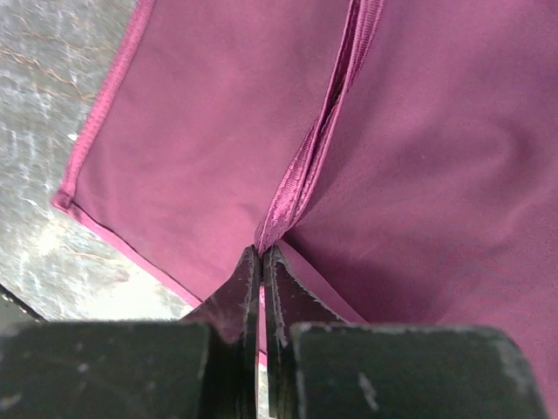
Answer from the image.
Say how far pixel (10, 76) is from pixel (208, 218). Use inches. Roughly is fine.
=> 5
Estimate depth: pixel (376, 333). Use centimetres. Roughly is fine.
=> 3
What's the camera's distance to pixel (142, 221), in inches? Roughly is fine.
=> 9
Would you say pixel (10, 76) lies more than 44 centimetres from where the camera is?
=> no
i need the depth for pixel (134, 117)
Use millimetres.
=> 193
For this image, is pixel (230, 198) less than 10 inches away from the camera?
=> yes
